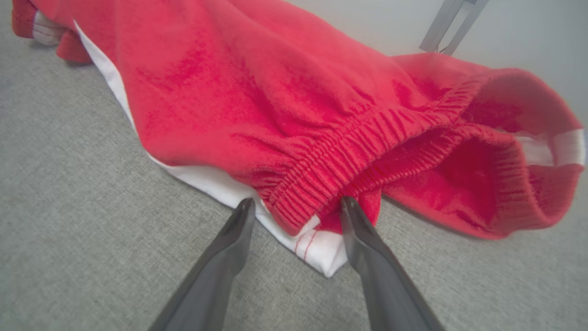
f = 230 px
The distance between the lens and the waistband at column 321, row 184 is 80 millimetres.
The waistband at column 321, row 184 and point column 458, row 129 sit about 69 millimetres from each other.
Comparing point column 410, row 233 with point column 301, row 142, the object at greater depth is point column 410, row 233.
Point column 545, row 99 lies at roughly 104 millimetres from the camera.
